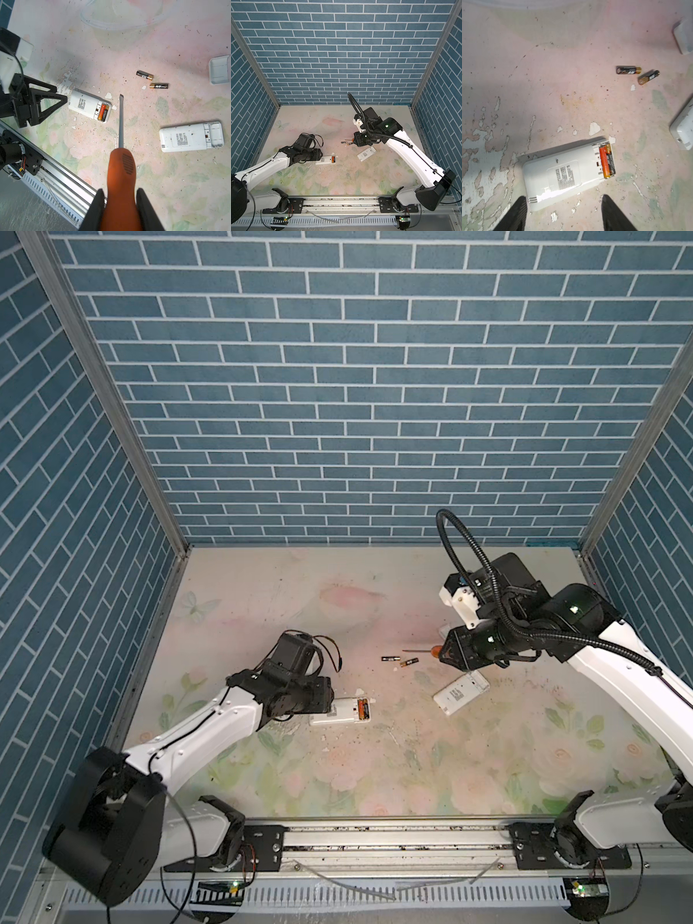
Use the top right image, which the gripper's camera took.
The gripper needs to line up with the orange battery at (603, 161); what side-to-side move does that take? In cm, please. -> right by 6.0
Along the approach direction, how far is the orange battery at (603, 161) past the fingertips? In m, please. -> 0.081
